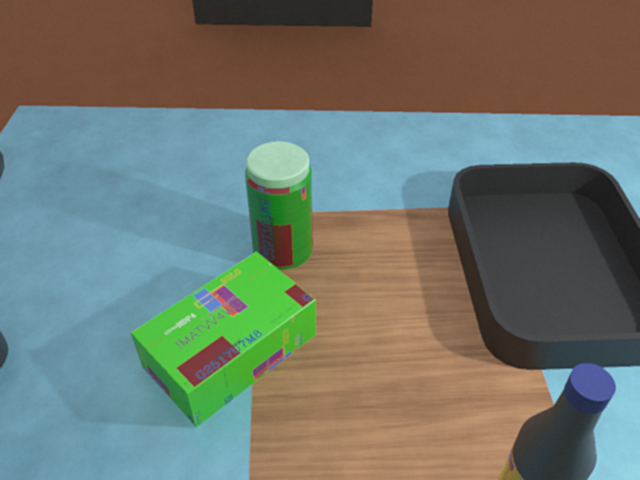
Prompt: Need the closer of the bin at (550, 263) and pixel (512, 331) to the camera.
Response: pixel (512, 331)

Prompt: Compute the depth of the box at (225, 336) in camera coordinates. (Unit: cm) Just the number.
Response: 66.3

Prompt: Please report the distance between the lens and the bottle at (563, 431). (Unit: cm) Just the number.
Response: 45.8

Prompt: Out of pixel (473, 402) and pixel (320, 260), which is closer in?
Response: pixel (473, 402)

